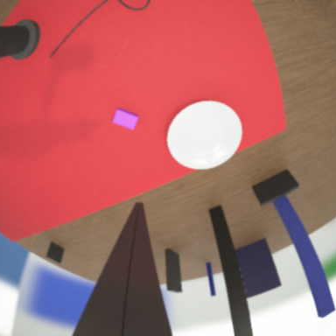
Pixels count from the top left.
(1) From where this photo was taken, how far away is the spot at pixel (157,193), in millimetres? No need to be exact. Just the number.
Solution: 1501
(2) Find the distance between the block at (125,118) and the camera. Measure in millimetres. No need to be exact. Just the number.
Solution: 308
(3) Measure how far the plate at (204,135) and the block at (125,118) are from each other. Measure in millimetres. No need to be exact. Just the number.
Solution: 171
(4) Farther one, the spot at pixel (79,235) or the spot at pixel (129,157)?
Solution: spot at pixel (79,235)
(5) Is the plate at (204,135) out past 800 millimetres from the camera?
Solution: No.
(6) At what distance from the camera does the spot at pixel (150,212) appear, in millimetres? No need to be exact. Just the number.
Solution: 1691
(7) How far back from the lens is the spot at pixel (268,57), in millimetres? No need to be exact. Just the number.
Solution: 245
